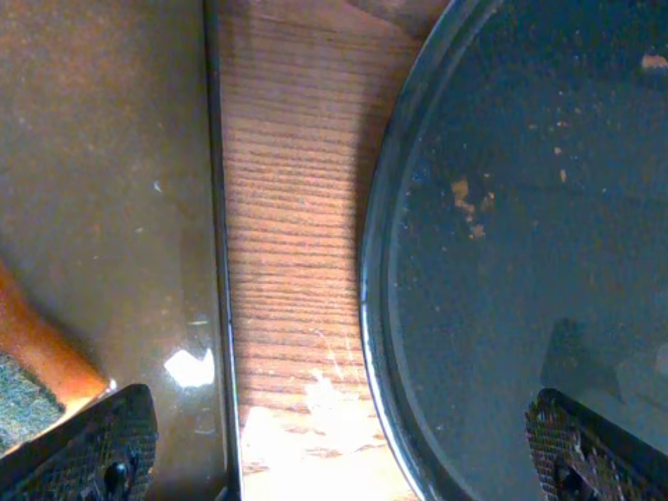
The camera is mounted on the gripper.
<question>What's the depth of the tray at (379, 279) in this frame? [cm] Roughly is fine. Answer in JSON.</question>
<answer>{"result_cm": 18}</answer>
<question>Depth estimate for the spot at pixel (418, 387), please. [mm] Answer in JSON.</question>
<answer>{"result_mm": 199}</answer>
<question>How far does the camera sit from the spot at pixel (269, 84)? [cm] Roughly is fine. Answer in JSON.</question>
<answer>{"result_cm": 18}</answer>
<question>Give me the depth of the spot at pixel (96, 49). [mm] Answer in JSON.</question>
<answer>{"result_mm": 165}</answer>
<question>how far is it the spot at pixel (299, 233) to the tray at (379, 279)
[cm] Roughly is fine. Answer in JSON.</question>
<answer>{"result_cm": 4}</answer>
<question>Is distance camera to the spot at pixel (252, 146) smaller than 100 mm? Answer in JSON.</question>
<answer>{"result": false}</answer>
